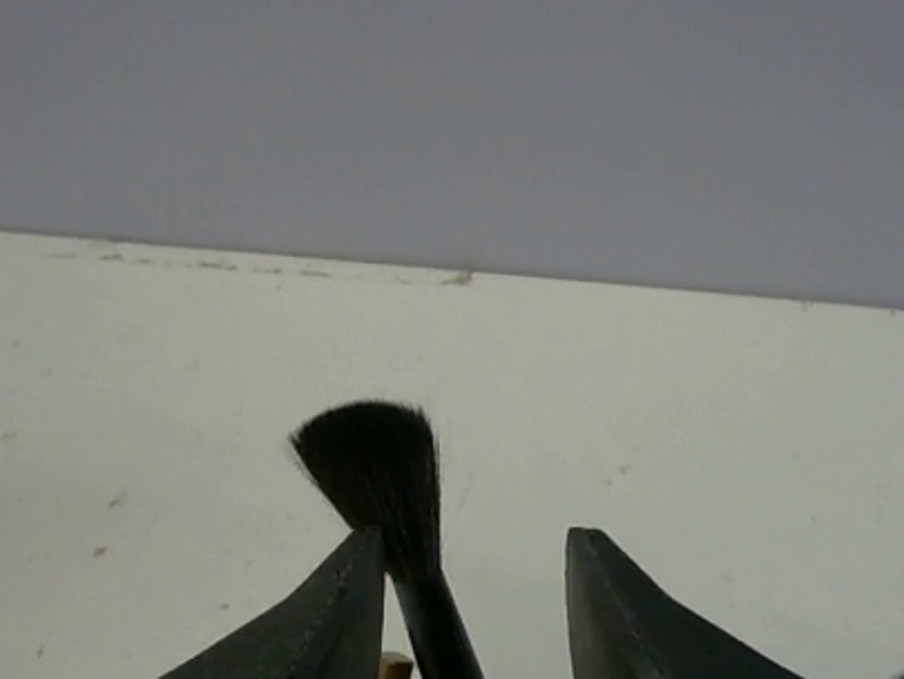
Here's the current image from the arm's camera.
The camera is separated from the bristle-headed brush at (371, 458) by 156 mm.
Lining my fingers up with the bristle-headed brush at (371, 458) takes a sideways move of 17 mm to the left.
